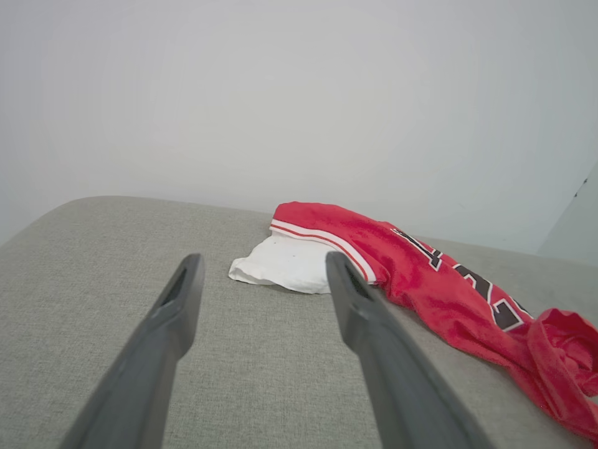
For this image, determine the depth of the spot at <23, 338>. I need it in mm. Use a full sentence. The spot at <23, 338> appears at a camera distance of 229 millimetres.
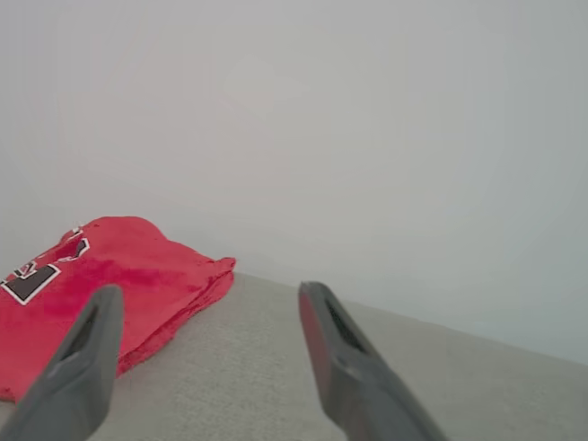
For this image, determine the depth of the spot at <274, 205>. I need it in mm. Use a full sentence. The spot at <274, 205> appears at a camera distance of 652 millimetres.
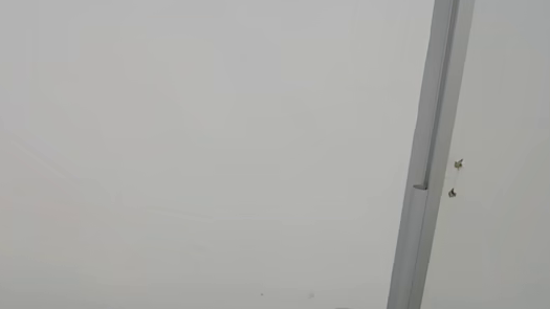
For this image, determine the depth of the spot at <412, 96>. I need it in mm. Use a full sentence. The spot at <412, 96> appears at a camera distance of 623 millimetres.
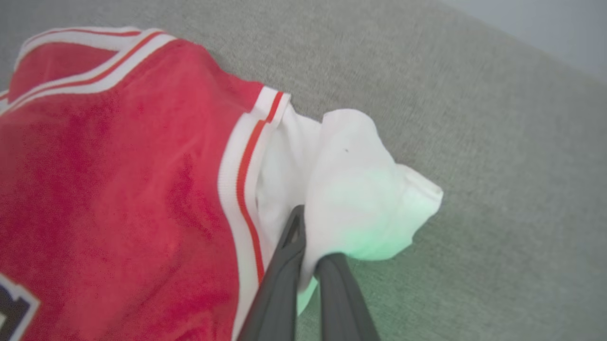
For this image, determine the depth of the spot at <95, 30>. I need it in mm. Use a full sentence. The spot at <95, 30> appears at a camera distance of 178 millimetres.
